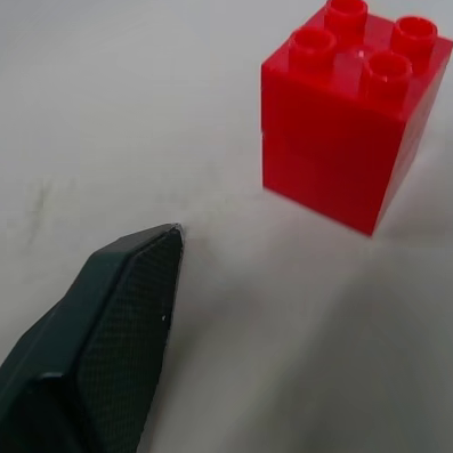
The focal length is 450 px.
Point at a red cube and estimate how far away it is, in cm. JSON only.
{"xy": [350, 85], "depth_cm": 8.6}
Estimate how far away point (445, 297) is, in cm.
9.6
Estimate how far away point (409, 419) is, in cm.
8.0
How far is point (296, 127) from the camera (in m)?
0.095
